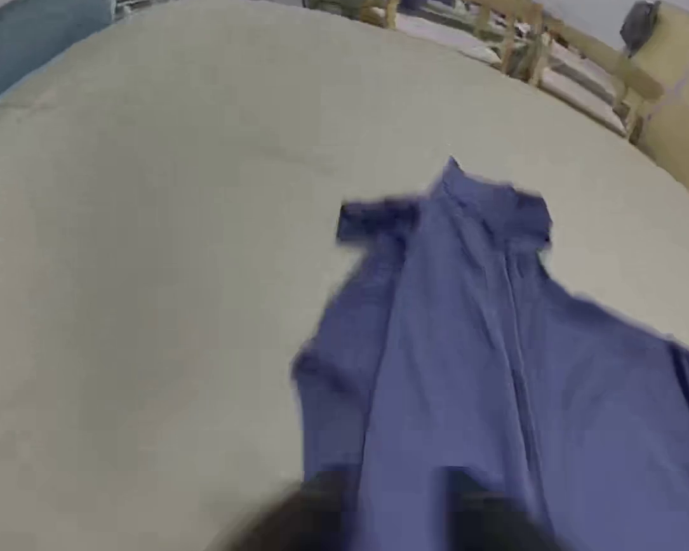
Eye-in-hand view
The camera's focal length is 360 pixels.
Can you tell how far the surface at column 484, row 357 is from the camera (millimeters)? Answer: Approx. 213 millimetres
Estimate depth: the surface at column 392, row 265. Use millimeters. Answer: Approx. 318 millimetres
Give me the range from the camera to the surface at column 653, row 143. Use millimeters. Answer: Approx. 1742 millimetres
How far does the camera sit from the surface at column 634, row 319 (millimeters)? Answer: Approx. 327 millimetres
